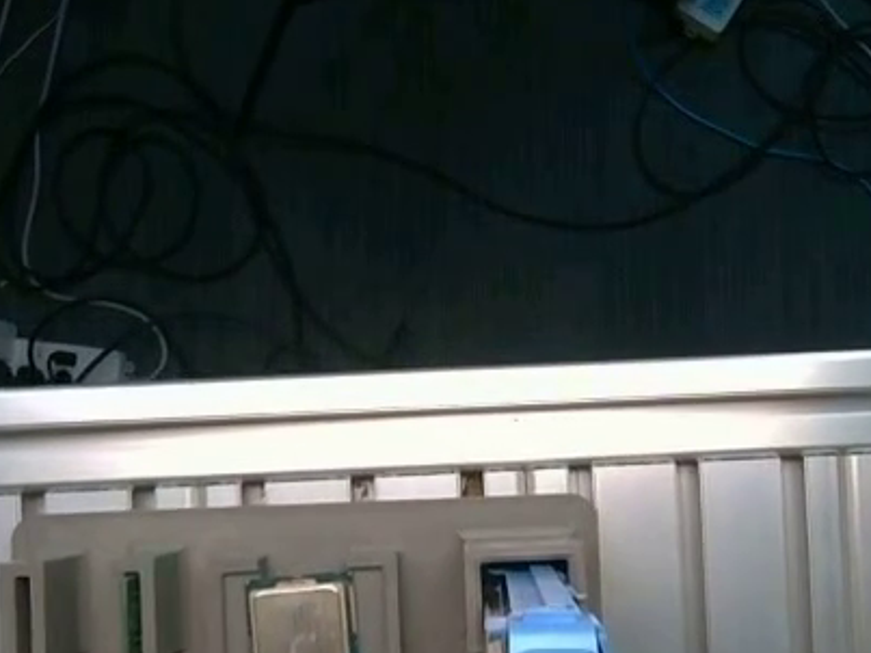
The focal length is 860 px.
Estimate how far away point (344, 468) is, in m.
0.313
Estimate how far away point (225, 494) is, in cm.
31.1
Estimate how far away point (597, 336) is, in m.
1.152
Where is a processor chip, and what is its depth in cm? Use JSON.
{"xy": [299, 617], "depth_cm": 29.1}
